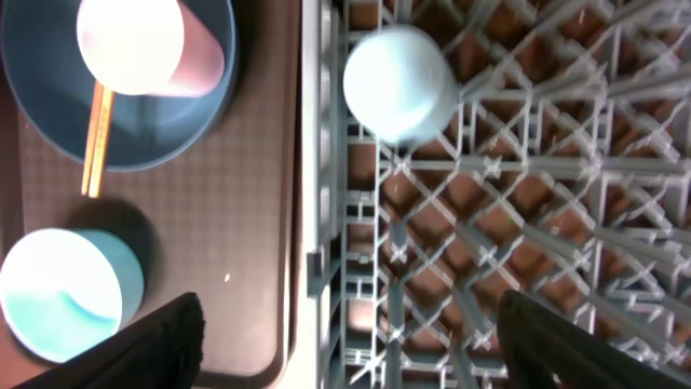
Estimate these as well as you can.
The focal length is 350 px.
Q: L/R offset to the brown tray at (212, 199) from the tips, in centimeters?
A: 12.2 cm left
Q: Check the distance from my fingertips to the pale-pink cup at (152, 53). (Unit: centimeters)
A: 22.2 cm
Q: In which lateral direction, left or right, does the light-blue cup at (70, 273) sit relative to the gripper?
A: left
Q: How deep is the brown tray at (212, 199) relative to the fingertips, in the gripper's pointing direction, in centimeters?
A: 22.0 cm
